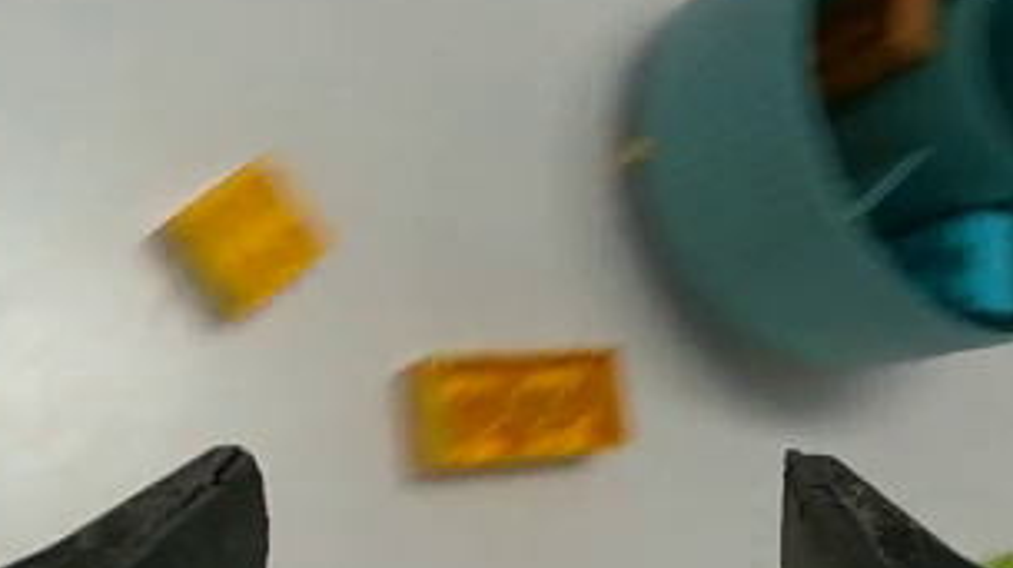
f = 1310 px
**Question:** Is the small yellow brick at column 247, row 237 under 20 mm wide?
**Answer:** no

**Question:** To get the teal bowl at column 748, row 204 over to the small yellow brick at column 247, row 237, would it have to go right or left in the image?
**Answer:** left

**Question:** is a 50 mm opening between the fingers too small for the orange lego at column 536, row 406?
**Answer:** no

**Question:** To bring the small yellow brick at column 247, row 237 to the orange lego at column 536, row 406, should the robot move it toward the left or the right side of the image?
**Answer:** right

**Question:** Using the teal bowl at column 748, row 204 as the origin, is the orange lego at column 536, row 406 up or down along the image's vertical axis?
**Answer:** down

**Question:** In image coordinates, must the orange lego at column 536, row 406 move up or down to reach the small yellow brick at column 247, row 237?
**Answer:** up

